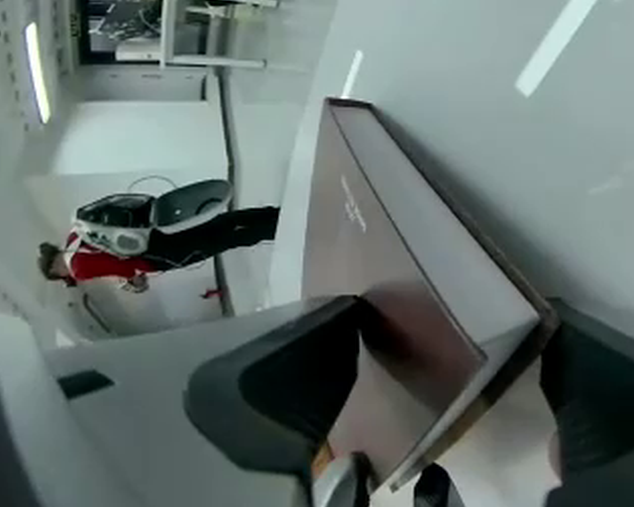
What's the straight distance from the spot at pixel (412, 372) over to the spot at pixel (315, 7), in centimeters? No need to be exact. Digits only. 177
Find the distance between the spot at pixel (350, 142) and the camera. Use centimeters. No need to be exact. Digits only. 12
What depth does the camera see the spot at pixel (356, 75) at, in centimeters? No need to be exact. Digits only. 19
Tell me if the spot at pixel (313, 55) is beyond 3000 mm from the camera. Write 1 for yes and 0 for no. 0
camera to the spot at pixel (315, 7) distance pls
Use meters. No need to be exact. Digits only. 1.31
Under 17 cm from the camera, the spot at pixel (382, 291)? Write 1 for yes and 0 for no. 1
